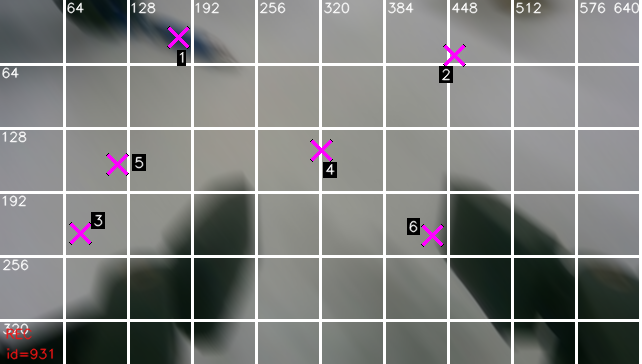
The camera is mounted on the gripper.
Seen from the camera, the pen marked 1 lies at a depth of 206 mm.
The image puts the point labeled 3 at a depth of 147 mm.
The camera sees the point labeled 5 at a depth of 166 mm.
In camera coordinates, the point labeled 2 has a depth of 191 mm.
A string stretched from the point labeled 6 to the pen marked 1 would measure 190 mm.
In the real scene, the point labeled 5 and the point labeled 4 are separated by 104 mm, point to point.
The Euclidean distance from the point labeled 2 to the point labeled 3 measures 215 mm.
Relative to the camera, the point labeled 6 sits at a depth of 135 mm.
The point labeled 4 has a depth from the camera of 161 mm.
